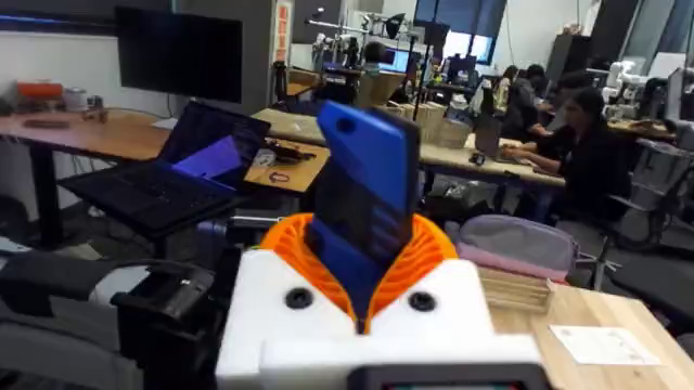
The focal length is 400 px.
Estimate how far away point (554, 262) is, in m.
0.769
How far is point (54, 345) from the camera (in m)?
0.337
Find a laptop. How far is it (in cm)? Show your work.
Pixel: (157, 193)
Endpoints: (110, 214), (264, 121)
Apparent span = sqrt((264 - 110)^2 + (214 - 121)^2) = 180 px
Physical span ≈ 41.4 cm
Depth = focal length * physical span / apparent span = 400 * 41.4 / 180 = 92.0 cm
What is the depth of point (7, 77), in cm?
161.9
